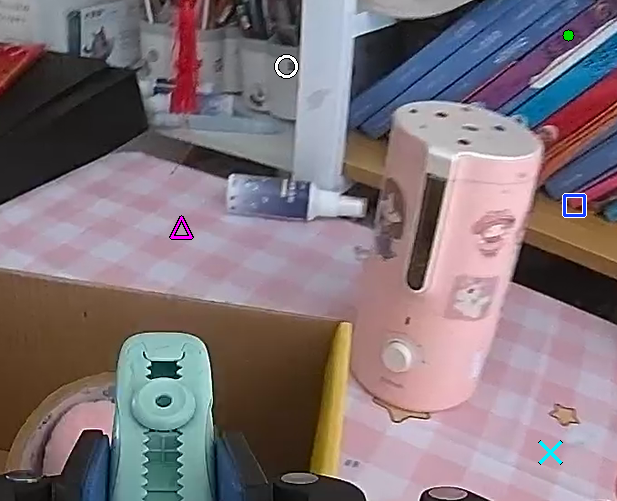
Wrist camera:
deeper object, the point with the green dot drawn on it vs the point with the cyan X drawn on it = the point with the green dot drawn on it
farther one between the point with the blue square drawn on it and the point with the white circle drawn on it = the point with the white circle drawn on it
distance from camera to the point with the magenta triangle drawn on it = 54 cm
